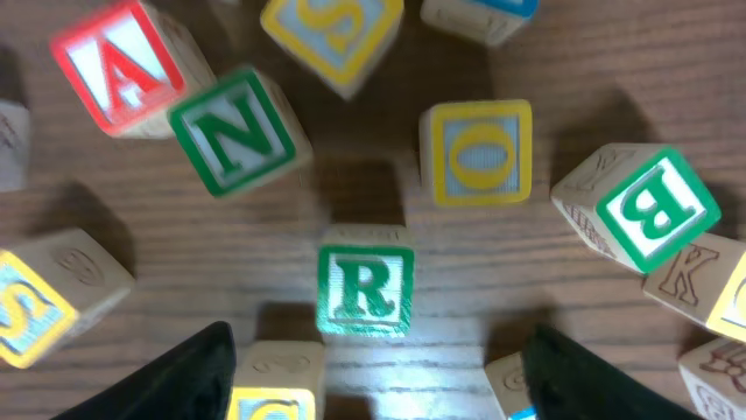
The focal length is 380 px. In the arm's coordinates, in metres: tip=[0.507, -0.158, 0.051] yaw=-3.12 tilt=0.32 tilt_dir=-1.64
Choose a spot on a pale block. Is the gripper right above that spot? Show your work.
Pale block: at (65, 281)
Where the gripper would land: (370, 308)
Gap right in the picture ≈ -0.099 m
Gap up in the picture ≈ 0.006 m
Picture right, in the arm's axes = (cos(yaw), sin(yaw)) = (cos(-3.12), sin(-3.12)) = (-1.000, -0.022)
Picture up, in the arm's axes = (-sin(yaw), cos(yaw)) = (0.022, -1.000)
Move = gap right × picture right + gap up × picture up = -0.099 × (-1.000, -0.022) + 0.006 × (0.022, -1.000) = (0.099, -0.004) m
Target = tip + move = (0.507, -0.158) + (0.099, -0.004) = (0.606, -0.162) m
Distance to move = √(0.099² + (-0.004)²) = 0.099 m
Lined up (within 0.02 m)? 0.099 ≥ 0.02, so no
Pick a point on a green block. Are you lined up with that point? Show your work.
Green block: at (234, 123)
Where the gripper would land: (370, 308)
Gap right in the picture ≈ -0.039 m
Gap up in the picture ≈ 0.056 m
Picture right, in the arm's axes = (cos(yaw), sin(yaw)) = (cos(-3.12), sin(-3.12)) = (-1.000, -0.022)
Picture up, in the arm's axes = (-sin(yaw), cos(yaw)) = (0.022, -1.000)
Move = gap right × picture right + gap up × picture up = -0.039 × (-1.000, -0.022) + 0.056 × (0.022, -1.000) = (0.040, -0.055) m
Target = tip + move = (0.507, -0.158) + (0.040, -0.055) = (0.547, -0.213) m
Distance to move = √(0.040² + (-0.055)²) = 0.068 m
Lined up (within 0.02 m)? 0.068 ≥ 0.02, so no
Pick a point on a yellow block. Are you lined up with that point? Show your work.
Yellow block: at (32, 289)
Where the gripper would land: (370, 308)
Gap right in the picture ≈ -0.105 m
Gap up in the picture ≈ 0.005 m
Picture right, in the arm's axes = (cos(yaw), sin(yaw)) = (cos(-3.12), sin(-3.12)) = (-1.000, -0.022)
Picture up, in the arm's axes = (-sin(yaw), cos(yaw)) = (0.022, -1.000)
Move = gap right × picture right + gap up × picture up = -0.105 × (-1.000, -0.022) + 0.005 × (0.022, -1.000) = (0.105, -0.003) m
Target = tip + move = (0.507, -0.158) + (0.105, -0.003) = (0.612, -0.161) m
Distance to move = √(0.105² + (-0.003)²) = 0.105 m
Lined up (within 0.02 m)? 0.105 ≥ 0.02, so no
